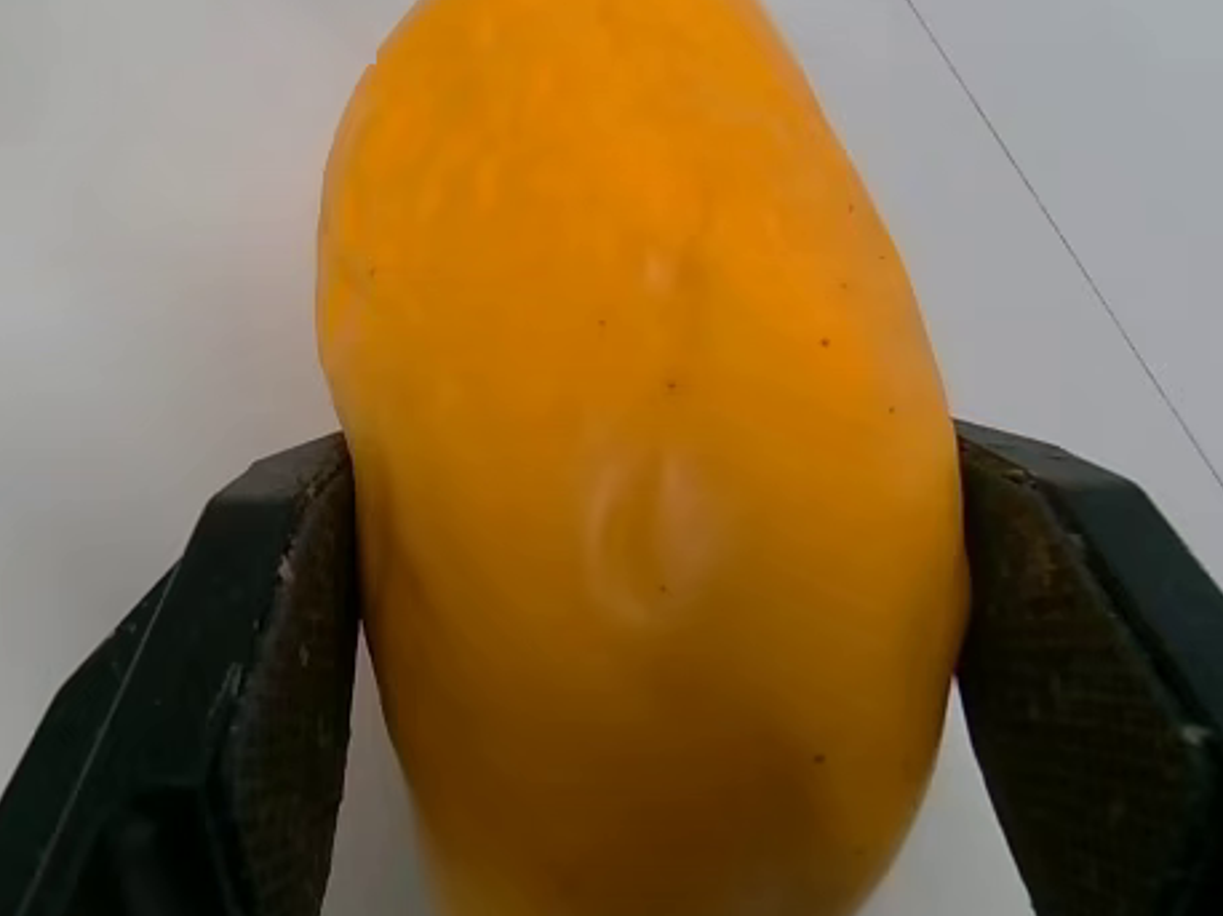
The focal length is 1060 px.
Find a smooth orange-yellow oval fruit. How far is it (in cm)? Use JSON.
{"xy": [628, 361], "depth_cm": 6.8}
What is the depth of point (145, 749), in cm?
6.0
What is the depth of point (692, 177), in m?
0.073
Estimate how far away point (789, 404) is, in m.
0.069
